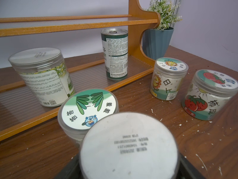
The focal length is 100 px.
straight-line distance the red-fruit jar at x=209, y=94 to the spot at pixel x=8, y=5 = 64.8 cm
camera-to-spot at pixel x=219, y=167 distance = 15.2 cm
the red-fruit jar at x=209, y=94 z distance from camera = 19.0 cm
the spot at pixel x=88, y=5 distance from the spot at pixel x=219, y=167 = 65.2 cm
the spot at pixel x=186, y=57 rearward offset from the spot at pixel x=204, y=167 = 37.3 cm
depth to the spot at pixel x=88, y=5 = 48.2 cm
